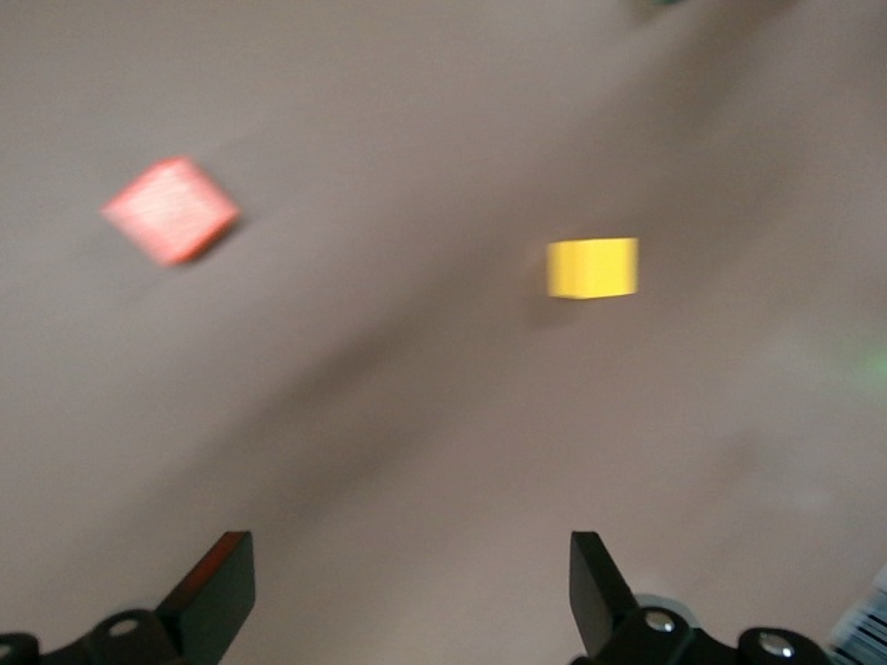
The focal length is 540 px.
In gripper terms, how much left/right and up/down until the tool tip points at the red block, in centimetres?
Slide 16.7 centimeters left and 12.8 centimeters up.
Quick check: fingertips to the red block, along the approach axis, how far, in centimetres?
Roughly 18.8 centimeters ahead of the tips.
